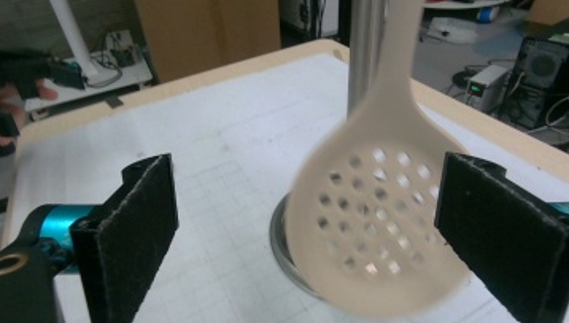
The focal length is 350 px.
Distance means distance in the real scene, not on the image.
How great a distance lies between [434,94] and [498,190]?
1.640 feet

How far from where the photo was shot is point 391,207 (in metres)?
0.18

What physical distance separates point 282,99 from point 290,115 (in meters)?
0.05

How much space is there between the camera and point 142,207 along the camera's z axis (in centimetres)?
7.9

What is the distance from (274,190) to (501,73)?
62.34 inches

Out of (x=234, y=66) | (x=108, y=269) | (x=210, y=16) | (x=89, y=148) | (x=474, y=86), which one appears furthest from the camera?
(x=210, y=16)

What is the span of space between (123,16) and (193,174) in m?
2.34

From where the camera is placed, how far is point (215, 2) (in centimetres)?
180.9

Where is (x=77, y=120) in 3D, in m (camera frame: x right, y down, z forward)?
(-0.331, -0.066, 0.534)

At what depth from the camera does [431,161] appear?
17.6cm

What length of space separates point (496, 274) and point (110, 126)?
51.1 centimetres

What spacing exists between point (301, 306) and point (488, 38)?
2.58 metres

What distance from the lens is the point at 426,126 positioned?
0.17m

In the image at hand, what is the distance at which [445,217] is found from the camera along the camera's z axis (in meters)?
0.10

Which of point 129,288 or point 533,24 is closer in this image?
point 129,288

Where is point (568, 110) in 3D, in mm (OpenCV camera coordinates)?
(1143, -206, 1434)

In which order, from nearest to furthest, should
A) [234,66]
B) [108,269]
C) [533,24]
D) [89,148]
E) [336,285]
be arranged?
[108,269] < [336,285] < [89,148] < [234,66] < [533,24]

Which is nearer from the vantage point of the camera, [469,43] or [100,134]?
[100,134]

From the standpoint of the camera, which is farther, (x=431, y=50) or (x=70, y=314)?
(x=431, y=50)

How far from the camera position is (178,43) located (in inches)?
73.83

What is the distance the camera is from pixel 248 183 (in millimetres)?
373

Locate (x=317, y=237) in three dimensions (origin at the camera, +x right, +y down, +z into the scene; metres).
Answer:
(0.017, 0.040, 0.180)

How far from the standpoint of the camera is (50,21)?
7.025 ft
